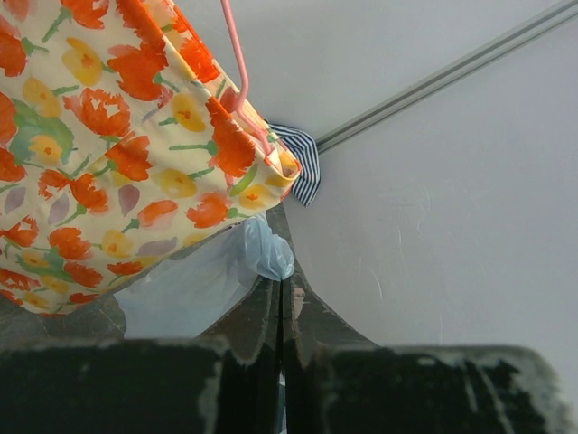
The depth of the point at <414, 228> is 81.0 cm.
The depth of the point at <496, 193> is 72.0 cm.
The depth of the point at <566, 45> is 66.8 cm.
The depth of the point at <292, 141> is 87.7 cm.
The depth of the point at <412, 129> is 83.0 cm.
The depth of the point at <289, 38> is 60.8 cm.
